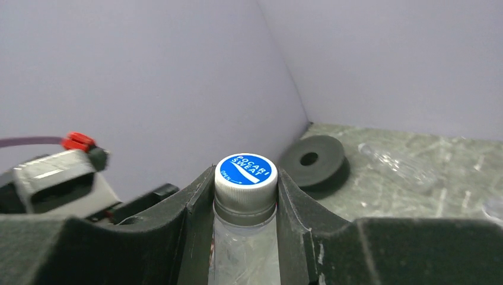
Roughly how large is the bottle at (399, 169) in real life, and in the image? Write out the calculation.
True size ≈ 17.2 cm
Edge pixels: (367, 157), (434, 183)
Size in the image = sqrt((434 - 367)^2 + (183 - 157)^2) = 72 px
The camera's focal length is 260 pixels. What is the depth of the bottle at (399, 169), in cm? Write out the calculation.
Depth = focal length * true size / size in the image = 260 * 17.2 / 72 = 62.1 cm
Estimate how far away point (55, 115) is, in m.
0.51
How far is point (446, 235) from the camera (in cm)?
3.2
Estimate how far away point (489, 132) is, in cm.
58.9
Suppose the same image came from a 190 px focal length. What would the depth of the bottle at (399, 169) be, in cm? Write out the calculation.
Depth = focal length * true size / size in the image = 190 * 17.2 / 72 = 45.4 cm
